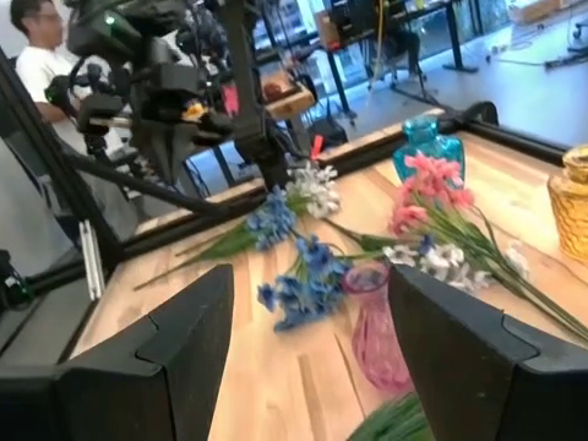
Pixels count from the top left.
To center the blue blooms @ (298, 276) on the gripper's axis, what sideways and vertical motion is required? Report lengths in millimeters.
It's 8 millimeters to the right and 186 millimeters down.
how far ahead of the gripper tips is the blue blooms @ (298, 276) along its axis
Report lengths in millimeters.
Approximately 338 millimeters.
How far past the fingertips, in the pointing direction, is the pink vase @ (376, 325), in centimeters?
15.9 centimeters or so.
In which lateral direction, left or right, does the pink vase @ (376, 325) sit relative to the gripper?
Right, as far as I can tell.
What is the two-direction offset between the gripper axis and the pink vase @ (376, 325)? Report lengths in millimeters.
Aligning the claw with the pink vase @ (376, 325) in the gripper's frame takes 61 millimeters to the right and 129 millimeters down.
